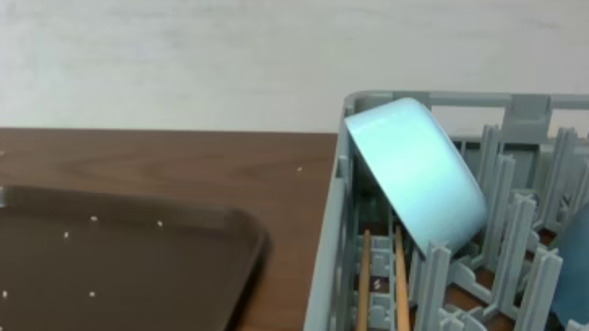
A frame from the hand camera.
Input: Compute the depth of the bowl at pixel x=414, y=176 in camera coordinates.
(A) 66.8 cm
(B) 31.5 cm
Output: (B) 31.5 cm
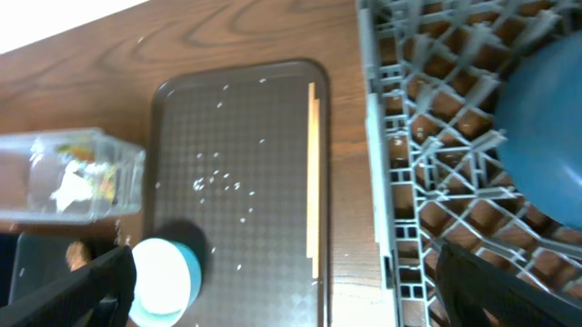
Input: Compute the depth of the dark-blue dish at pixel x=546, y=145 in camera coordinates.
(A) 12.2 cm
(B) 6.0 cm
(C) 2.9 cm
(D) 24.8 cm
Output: (D) 24.8 cm
